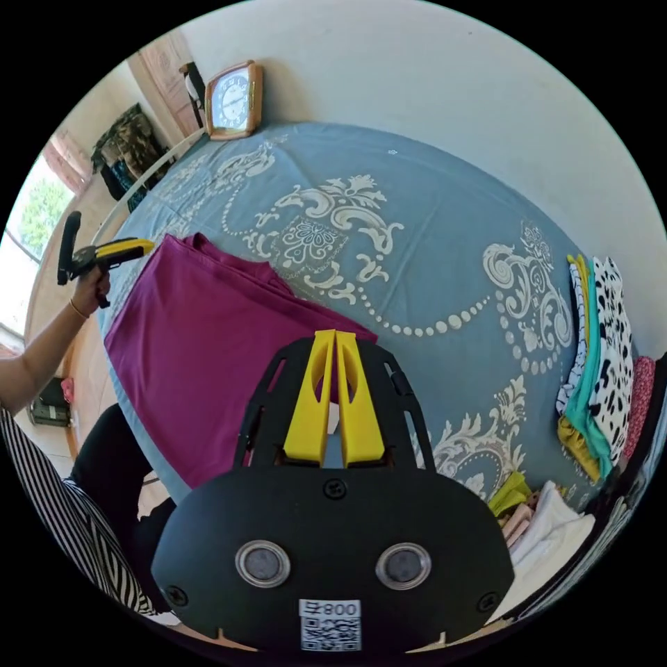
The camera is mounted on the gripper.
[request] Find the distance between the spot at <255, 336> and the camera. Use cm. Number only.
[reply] 27.2
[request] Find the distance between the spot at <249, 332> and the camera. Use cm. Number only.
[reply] 27.5
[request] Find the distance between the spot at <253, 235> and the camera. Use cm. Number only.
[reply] 33.4
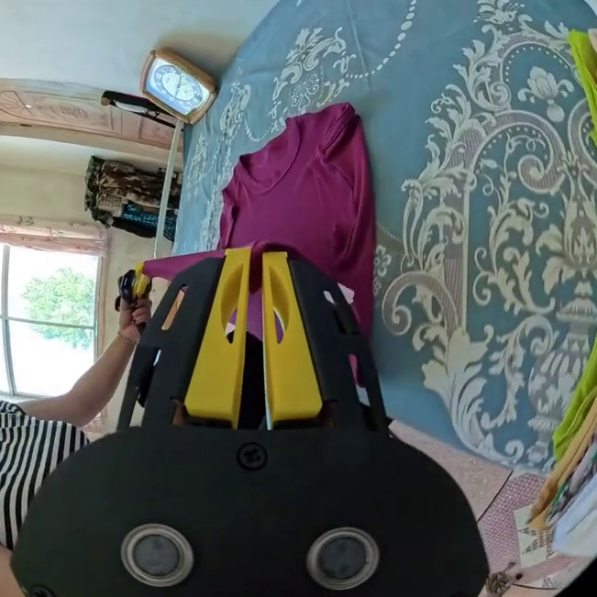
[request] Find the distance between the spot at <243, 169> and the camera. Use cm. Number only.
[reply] 63.6
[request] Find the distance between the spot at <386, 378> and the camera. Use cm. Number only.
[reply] 31.3
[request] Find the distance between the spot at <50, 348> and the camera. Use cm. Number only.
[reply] 271.4
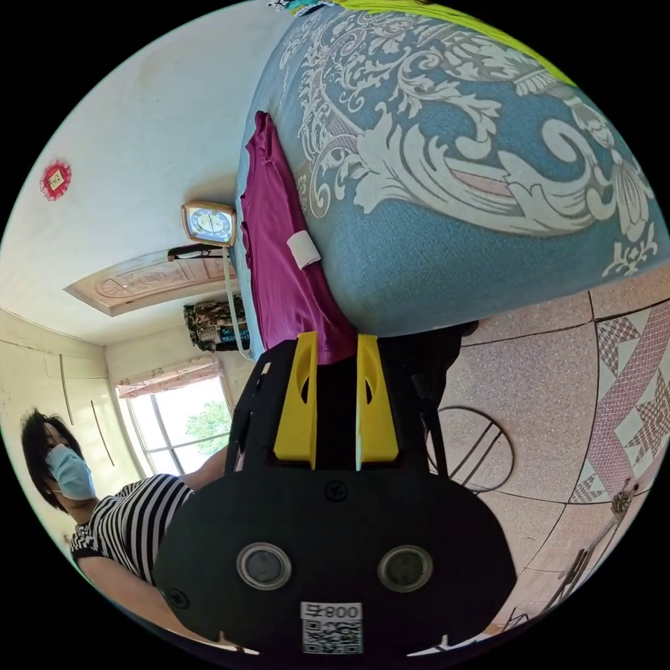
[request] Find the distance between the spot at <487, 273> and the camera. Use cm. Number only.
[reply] 8.0
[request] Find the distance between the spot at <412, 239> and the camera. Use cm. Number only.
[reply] 10.0
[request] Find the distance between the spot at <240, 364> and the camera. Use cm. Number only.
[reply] 337.7
